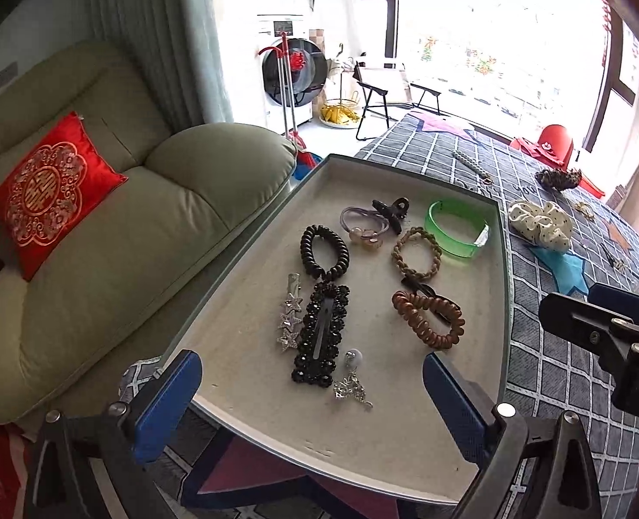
distant one of pixel (524, 191), the shallow grey tray @ (396, 469)	Pixel (524, 191)
distant one of pixel (488, 165), pixel (529, 230)	Pixel (488, 165)
distant one of pixel (152, 224), pixel (272, 171)	Pixel (272, 171)
distant one of pixel (184, 194), pixel (381, 287)	Pixel (184, 194)
pixel (272, 171) → the shallow grey tray @ (396, 469) length	50.5 cm
pixel (488, 165) to pixel (381, 287) dist	36.2 cm
Distance (pixel (529, 230), pixel (152, 224))	57.6 cm
